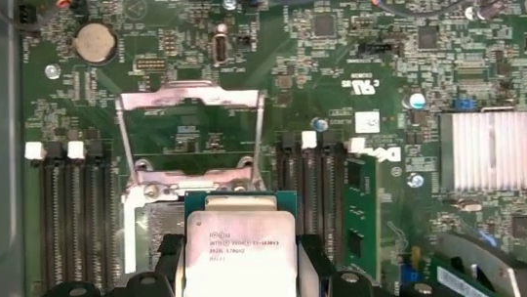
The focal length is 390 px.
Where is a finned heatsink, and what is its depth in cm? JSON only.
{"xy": [484, 145], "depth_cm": 20.3}
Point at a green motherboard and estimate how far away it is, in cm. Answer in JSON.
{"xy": [361, 84], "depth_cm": 21.1}
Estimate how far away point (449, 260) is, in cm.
17.8
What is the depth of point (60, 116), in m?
0.20
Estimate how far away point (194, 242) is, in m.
0.15
